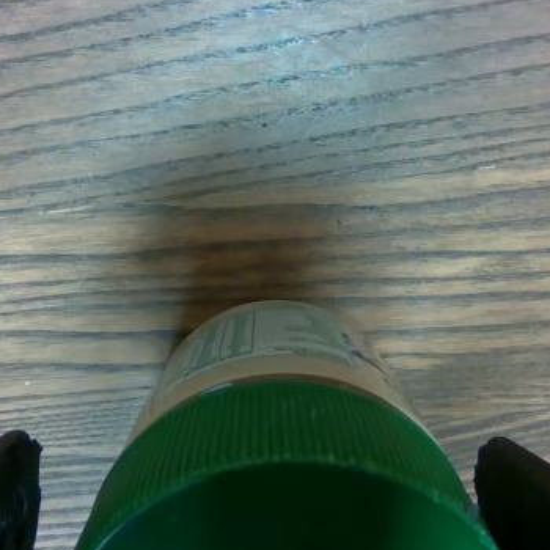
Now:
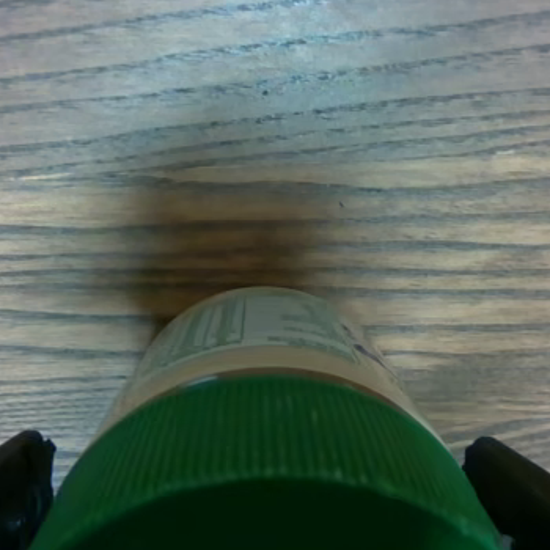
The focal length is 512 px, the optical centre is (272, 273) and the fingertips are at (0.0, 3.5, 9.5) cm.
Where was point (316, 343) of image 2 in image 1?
[317, 351]
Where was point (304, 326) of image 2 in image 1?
[306, 335]
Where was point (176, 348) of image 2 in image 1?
[195, 359]
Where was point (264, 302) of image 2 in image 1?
[272, 315]
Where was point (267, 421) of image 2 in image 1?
[274, 418]
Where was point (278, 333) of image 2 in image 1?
[284, 343]
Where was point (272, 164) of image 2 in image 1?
[274, 188]
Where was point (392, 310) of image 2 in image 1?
[390, 316]
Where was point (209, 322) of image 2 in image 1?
[223, 335]
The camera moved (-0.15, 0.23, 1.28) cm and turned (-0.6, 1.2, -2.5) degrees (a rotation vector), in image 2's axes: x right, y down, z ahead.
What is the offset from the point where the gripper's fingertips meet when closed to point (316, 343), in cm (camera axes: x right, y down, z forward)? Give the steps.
Match in image 1: (317, 351)
Lens distortion: small
Corrected for the turn = (317, 351) rotated by (0.6, -1.2, 2.5) degrees = (303, 347)
Parallax in x = 303 − 316 = -13 px
Pixels from centre = 303 − 272 = 31 px
Depth = (focal length × move right − pixels from centre × move ahead) / parallax = (512 × (-0.15) − 31 × 1.28) / (-13) = (-76.8 − 39.68) / (-13) = -116.48 / (-13) = 9.0 cm
Right of the camera = (x − centre x) × depth / focal length = (316 − 272) × 9.0 / 512 = 0.8 cm
Down from the camera = (y − centre y) × depth / focal length = (343 − 273) × 9.0 / 512 = 1.2 cm
Offset = (right, down, depth) − fingertips = (0.8, 1.2, 9.0) − (0.0, 3.5, 9.5) = (0.8, -2.3, -0.5) cm
Between the fingers? no
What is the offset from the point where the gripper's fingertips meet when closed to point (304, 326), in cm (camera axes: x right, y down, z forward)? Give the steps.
Match in image 1: (306, 335)
Lens distortion: small, but there's too little parallax to triangulate reliably
Depth by eye ≈ 9.7 cm
Right of the camera = (x − centre x) × depth / focal length = (304 − 272) × 9.7 / 512 = 0.6 cm
Down from the camera = (y − centre y) × depth / focal length = (326 − 273) × 9.7 / 512 = 1.0 cm
Offset = (right, down, depth) − fingertips = (0.6, 1.0, 9.7) − (0.0, 3.5, 9.5) = (0.6, -2.5, 0.2) cm
Between the fingers? no
